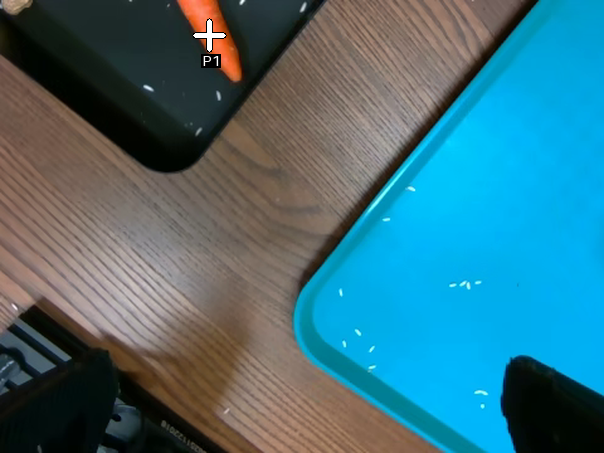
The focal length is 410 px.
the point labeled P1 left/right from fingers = left: 60 millimetres
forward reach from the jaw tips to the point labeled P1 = 196 millimetres
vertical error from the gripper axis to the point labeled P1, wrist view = up: 68 millimetres
